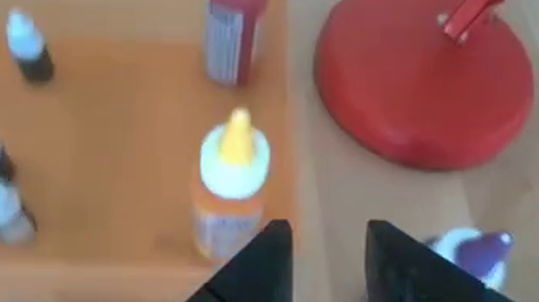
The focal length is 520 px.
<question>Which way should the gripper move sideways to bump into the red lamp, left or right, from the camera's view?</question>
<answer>right</answer>
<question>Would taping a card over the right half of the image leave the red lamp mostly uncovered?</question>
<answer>no</answer>
